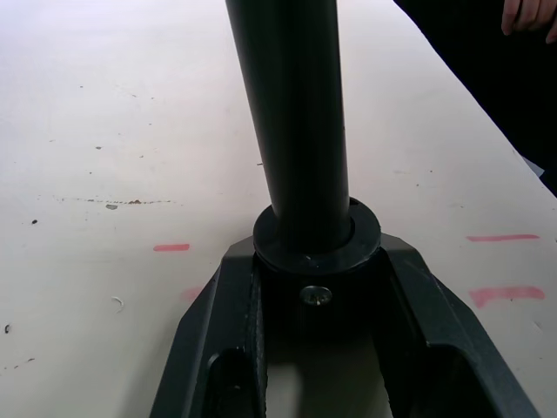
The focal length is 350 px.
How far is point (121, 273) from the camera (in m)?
0.11
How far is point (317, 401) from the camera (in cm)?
7.9
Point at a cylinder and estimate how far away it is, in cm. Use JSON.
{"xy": [305, 64], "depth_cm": 5.5}
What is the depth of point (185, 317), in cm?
6.4
